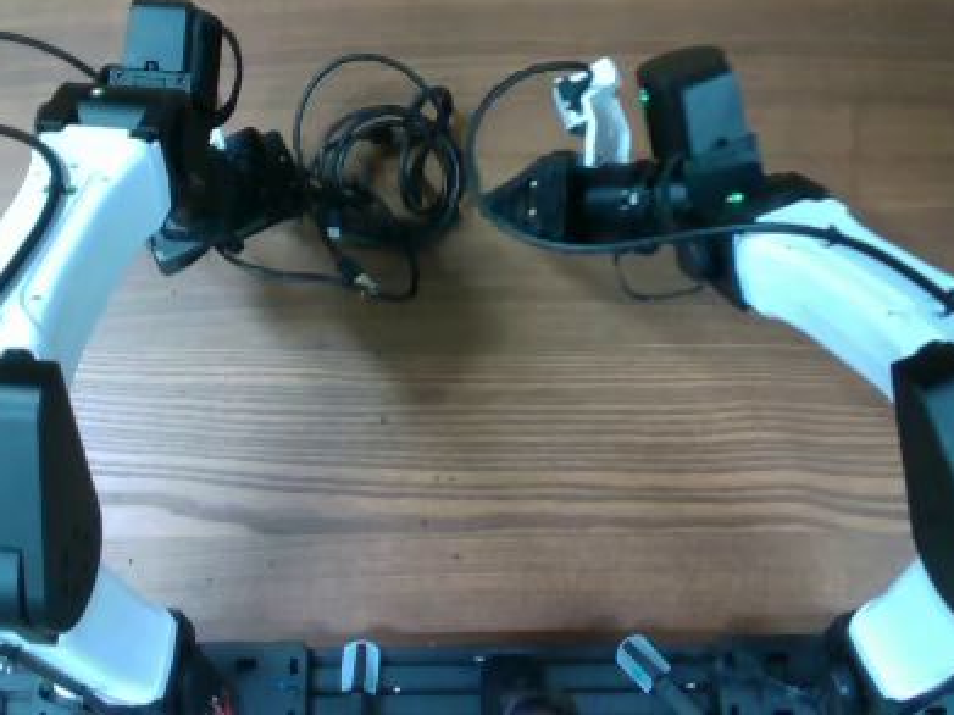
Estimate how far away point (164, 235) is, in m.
0.79
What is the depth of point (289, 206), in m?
0.79
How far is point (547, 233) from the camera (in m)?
0.78
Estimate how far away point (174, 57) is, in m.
0.68
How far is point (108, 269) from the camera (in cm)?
55.5
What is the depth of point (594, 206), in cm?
77.4
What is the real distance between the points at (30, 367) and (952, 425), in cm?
37.5
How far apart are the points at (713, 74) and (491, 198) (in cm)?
22.1
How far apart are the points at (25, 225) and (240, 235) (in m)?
0.27
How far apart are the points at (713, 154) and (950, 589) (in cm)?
30.2
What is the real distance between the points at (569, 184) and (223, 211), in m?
0.24
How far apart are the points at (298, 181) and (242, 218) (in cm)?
5.0
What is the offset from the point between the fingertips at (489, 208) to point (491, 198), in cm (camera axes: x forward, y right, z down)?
-1.3, 0.1, -0.7
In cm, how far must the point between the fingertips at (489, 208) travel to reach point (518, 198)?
2.4
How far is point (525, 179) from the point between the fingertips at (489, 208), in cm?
5.3
